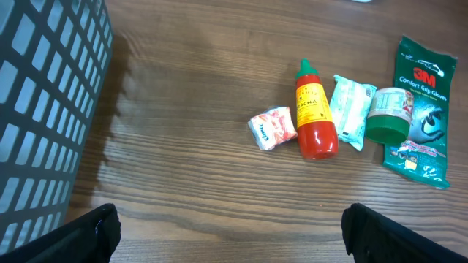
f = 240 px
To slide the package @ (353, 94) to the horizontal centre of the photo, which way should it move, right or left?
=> Left
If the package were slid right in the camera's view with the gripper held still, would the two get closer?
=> No
